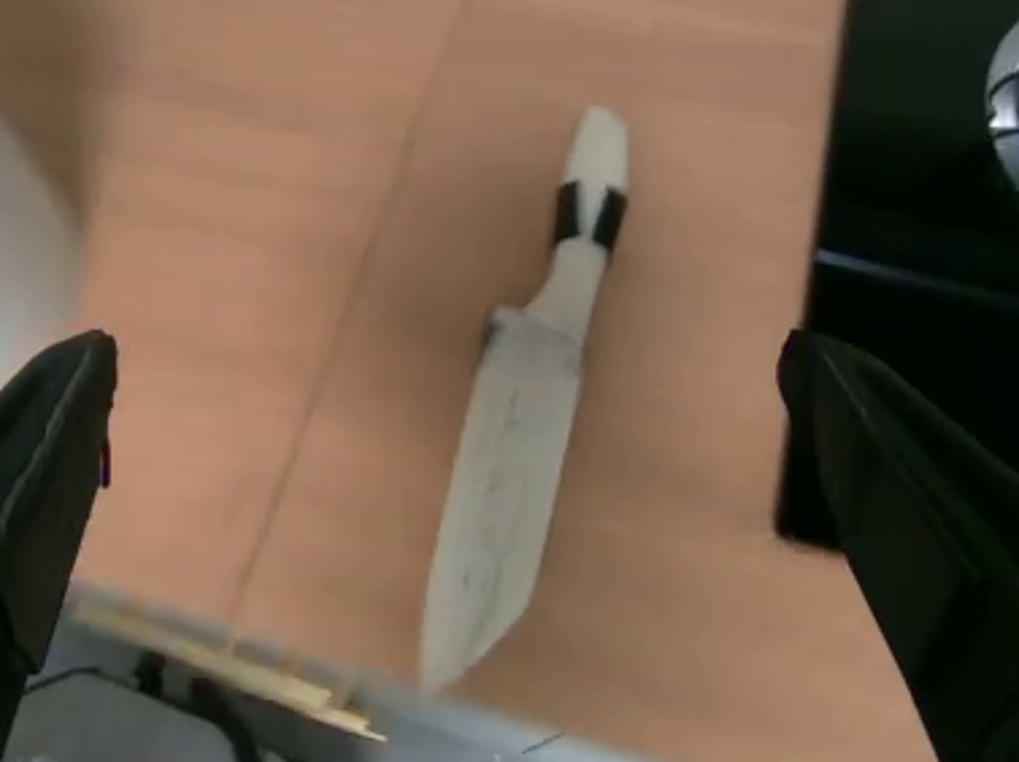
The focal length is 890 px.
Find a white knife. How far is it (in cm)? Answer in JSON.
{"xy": [509, 458], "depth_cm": 34.2}
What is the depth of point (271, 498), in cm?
35.3
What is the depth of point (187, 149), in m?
0.424
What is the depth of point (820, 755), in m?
0.312
